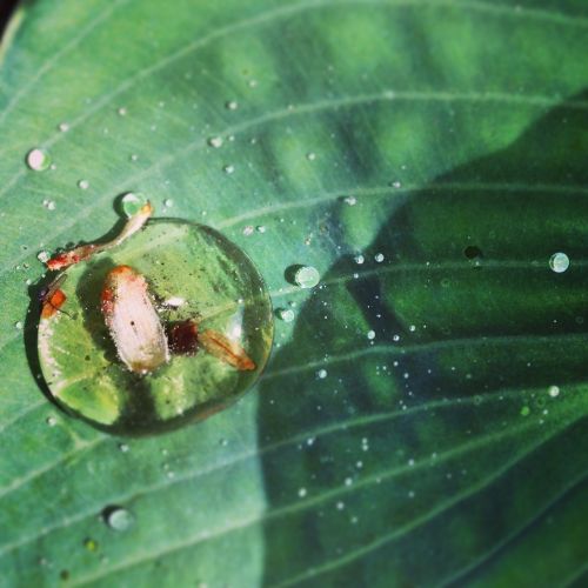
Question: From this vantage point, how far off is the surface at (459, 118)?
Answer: approx. 7.5 centimeters

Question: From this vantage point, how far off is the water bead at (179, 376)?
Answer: approx. 7.3 centimeters

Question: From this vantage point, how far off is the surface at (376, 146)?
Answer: approx. 7.5 centimeters

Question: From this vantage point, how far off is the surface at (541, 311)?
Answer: approx. 7.5 centimeters

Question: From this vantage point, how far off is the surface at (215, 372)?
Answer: approx. 7.3 centimeters

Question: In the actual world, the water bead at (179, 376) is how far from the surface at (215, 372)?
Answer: approx. 0.2 centimeters

